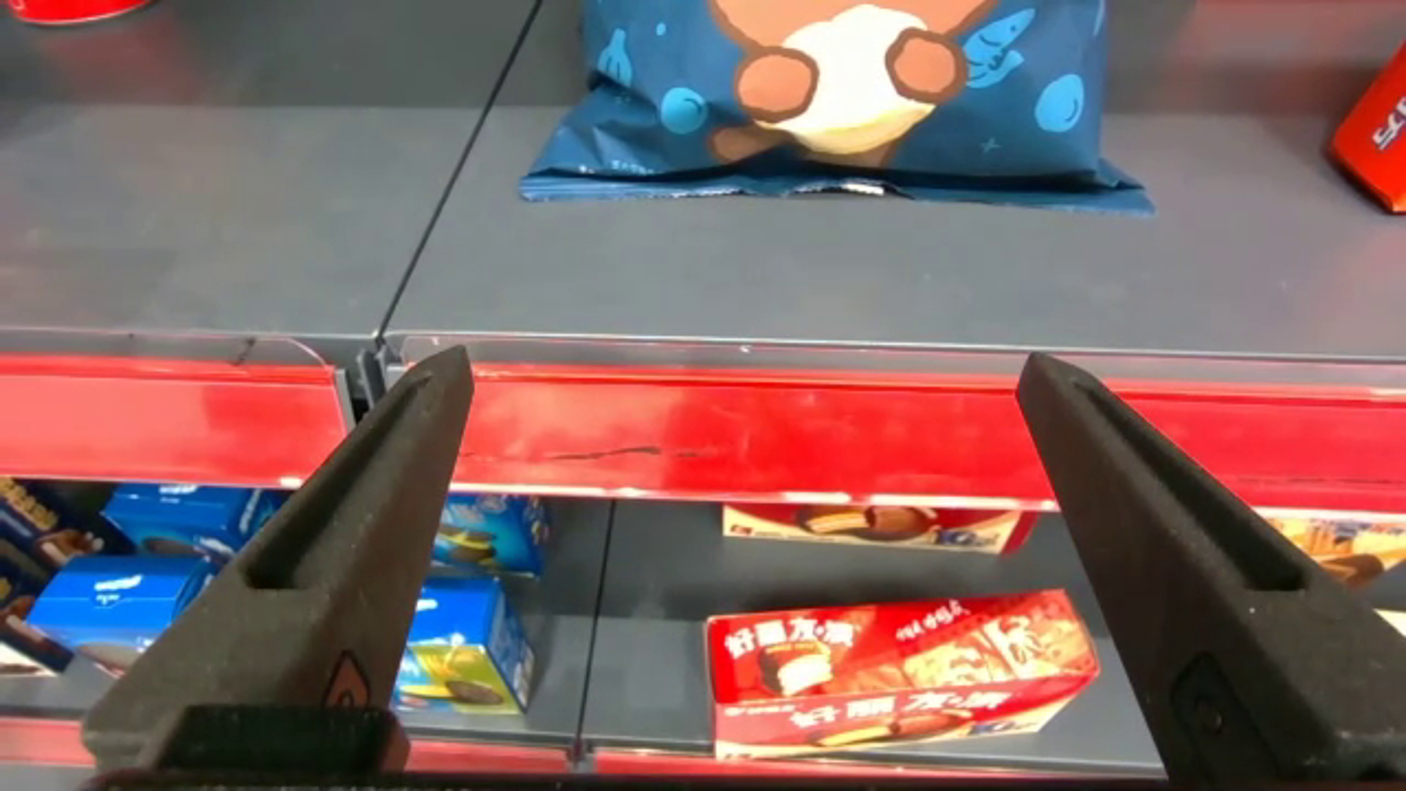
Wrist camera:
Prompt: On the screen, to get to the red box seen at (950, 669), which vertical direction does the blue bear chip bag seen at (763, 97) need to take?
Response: down

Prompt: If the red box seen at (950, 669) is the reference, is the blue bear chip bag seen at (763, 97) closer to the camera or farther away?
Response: closer

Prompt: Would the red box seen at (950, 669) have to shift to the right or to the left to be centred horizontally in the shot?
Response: left

